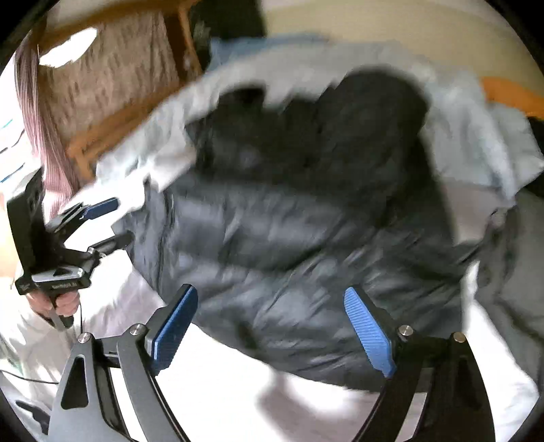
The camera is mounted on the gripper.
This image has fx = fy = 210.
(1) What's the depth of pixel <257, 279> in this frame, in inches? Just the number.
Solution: 8.3
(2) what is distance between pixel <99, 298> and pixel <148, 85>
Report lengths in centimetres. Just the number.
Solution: 119.4
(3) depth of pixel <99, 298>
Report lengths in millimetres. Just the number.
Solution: 272
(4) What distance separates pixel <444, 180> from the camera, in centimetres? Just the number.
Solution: 30.6
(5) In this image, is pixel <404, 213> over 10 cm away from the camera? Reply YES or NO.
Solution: YES
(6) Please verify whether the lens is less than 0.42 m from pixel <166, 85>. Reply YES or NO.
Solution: NO
